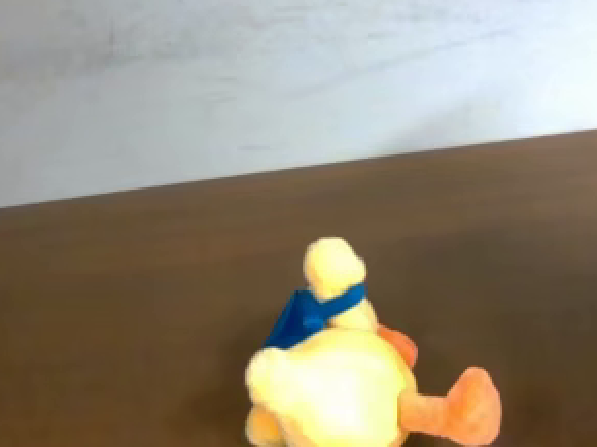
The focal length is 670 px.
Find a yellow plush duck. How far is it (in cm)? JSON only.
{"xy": [340, 406], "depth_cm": 28.5}
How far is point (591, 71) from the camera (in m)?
0.557
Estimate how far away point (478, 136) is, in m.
0.593
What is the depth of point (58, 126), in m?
0.607
